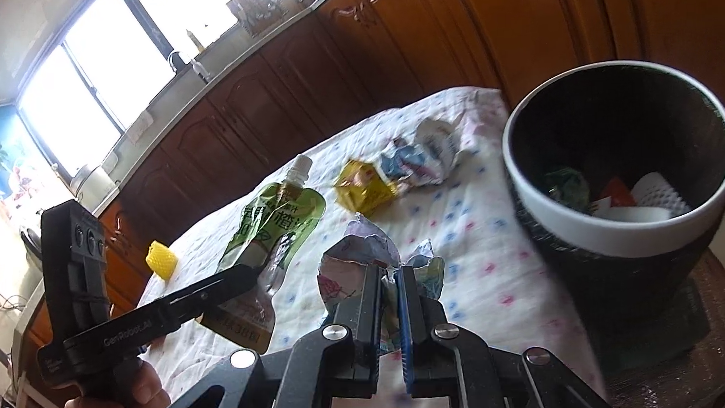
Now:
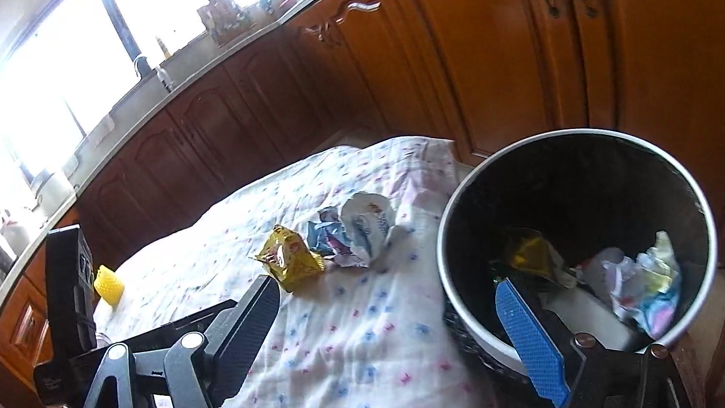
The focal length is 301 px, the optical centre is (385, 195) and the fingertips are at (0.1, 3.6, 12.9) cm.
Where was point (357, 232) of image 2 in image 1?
[430, 151]
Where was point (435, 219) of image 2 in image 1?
[495, 143]
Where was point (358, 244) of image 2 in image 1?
[431, 161]
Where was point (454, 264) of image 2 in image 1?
[522, 165]
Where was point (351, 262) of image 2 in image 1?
[425, 181]
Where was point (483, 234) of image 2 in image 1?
[538, 152]
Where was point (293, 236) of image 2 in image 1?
[368, 165]
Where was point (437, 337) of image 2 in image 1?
[513, 229]
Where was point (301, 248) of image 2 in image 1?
[375, 176]
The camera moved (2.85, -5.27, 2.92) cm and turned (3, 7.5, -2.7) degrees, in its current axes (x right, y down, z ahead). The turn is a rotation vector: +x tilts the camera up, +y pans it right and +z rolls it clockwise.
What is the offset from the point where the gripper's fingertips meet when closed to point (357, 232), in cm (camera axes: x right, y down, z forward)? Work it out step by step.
Same point in image 1: (430, 151)
Lens distortion: small
With the camera's turn undone = (430, 151) rotated by (-3, -7.5, 2.7) degrees = (392, 169)
Parallax in y = 169 − 232 = -63 px
Pixels from centre = 169 − 195 = -26 px
Depth = (focal length × move down − pixels from centre × move ahead) ÷ parallax = (301 × (-5.27) − (-26) × 2.92) ÷ (-63) = (-1586.27 − (-75.92)) ÷ (-63) = -1510.35 ÷ (-63) = 24.0 cm
Right of the camera = (x − centre x) × depth ÷ focal length = (357 − 385) × 24.0 ÷ 301 = -2.2 cm
Down from the camera = (y − centre y) × depth ÷ focal length = (232 − 195) × 24.0 ÷ 301 = 3.0 cm
From the fingertips = (right, down, depth) − fingertips = (-2.2, 3.0, 24.0) − (0.1, 3.6, 12.9) = (-2.3, -0.6, 11.1) cm
Is that point where the fingertips would close? no
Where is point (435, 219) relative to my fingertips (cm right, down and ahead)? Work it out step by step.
Same point in image 1: (495, 143)
Lens distortion: small
With the camera's turn undone = (495, 143) rotated by (-3, -7.5, 2.7) degrees = (453, 165)
Parallax in y = 165 − 219 = -54 px
Pixels from centre = 165 − 195 = -30 px
Depth = (focal length × move down − pixels from centre × move ahead) ÷ parallax = (301 × (-5.27) − (-30) × 2.92) ÷ (-54) = (-1586.27 − (-87.6)) ÷ (-54) = -1498.67 ÷ (-54) = 27.8 cm
Right of the camera = (x − centre x) × depth ÷ focal length = (435 − 385) × 27.8 ÷ 301 = 4.6 cm
Down from the camera = (y − centre y) × depth ÷ focal length = (219 − 195) × 27.8 ÷ 301 = 2.2 cm
From the fingertips = (right, down, depth) − fingertips = (4.6, 2.2, 27.8) − (0.1, 3.6, 12.9) = (4.5, -1.4, 14.9) cm
Is that point where the fingertips would close? no
